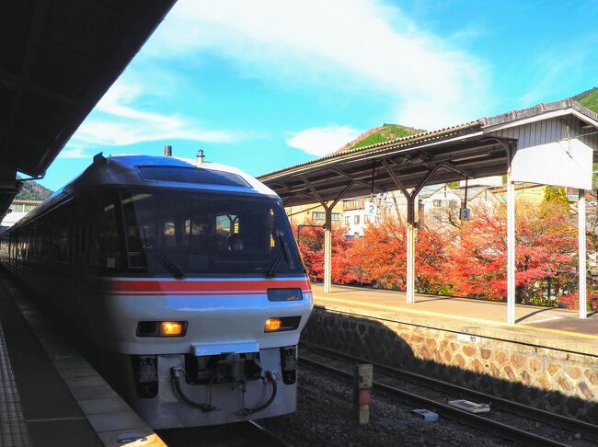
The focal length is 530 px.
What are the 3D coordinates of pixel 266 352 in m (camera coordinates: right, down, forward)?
(-0.33, 1.32, 5.45)

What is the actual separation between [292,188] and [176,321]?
1378cm

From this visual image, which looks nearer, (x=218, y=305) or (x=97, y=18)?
(x=218, y=305)

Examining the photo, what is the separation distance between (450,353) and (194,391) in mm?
6371

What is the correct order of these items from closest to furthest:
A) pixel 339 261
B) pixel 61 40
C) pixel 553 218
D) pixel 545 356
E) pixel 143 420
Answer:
pixel 143 420
pixel 61 40
pixel 545 356
pixel 553 218
pixel 339 261

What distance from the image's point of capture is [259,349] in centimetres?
539

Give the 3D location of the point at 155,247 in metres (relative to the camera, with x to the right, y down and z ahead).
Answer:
(-1.39, 0.24, 5.18)

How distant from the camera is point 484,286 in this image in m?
18.2

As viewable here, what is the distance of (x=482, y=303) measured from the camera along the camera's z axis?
48.7 ft

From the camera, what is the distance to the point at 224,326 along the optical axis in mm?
5141

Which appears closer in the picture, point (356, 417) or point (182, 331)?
point (182, 331)

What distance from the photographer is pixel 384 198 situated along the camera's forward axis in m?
32.7

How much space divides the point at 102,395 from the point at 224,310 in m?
1.35

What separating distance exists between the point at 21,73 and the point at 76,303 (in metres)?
4.20

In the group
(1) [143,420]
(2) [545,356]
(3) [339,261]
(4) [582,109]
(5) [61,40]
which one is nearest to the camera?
(1) [143,420]

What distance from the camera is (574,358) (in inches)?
313

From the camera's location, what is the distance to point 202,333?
5051 millimetres

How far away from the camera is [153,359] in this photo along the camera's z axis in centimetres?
494

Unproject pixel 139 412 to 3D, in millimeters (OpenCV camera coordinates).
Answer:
(-1453, 1721, 4844)

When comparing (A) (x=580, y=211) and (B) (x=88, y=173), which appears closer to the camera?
(B) (x=88, y=173)

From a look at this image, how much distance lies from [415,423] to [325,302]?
7.48 metres

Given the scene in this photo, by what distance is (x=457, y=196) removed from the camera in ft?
136

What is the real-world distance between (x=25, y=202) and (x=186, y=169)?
181 feet
